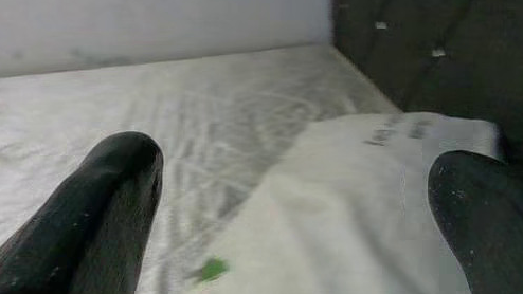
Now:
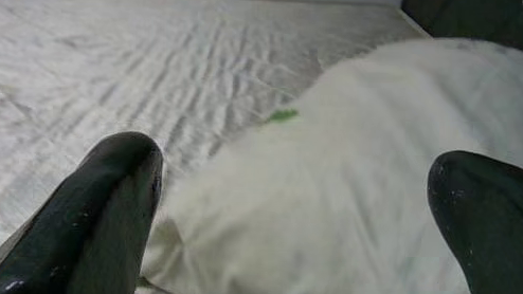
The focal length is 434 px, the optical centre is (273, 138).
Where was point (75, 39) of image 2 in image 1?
[6, 150]
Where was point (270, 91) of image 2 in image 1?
[212, 182]
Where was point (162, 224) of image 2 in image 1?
out of view
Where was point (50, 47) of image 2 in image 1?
out of view
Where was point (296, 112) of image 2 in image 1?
[229, 263]
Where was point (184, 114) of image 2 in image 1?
hidden
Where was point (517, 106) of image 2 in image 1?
[435, 219]
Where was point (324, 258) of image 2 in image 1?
out of view
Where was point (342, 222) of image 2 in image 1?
out of view
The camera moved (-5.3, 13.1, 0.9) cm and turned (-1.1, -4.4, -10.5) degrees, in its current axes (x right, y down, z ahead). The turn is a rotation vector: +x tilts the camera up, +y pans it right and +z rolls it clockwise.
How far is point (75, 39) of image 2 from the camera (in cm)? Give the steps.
Match in image 1: (6, 150)
Lens distortion: small
With the camera's turn undone = (6, 150) rotated by (1.1, 4.4, 10.5) degrees = (53, 98)
Shift in y = 98 - 39 = 59 px
Pixels from centre = 98 - 138 = -40 px
Depth = (focal length * move down - pixels from centre * move ahead) / shift = (434 * 13.1 - (-40) * 0.9) / 59 = (5685.4 - (-36)) / 59 = 5721.4 / 59 = 97.0 cm
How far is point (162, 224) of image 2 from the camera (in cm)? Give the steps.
Match in image 1: out of view, so can't triangulate
Depth by eye ~ 35.3 cm
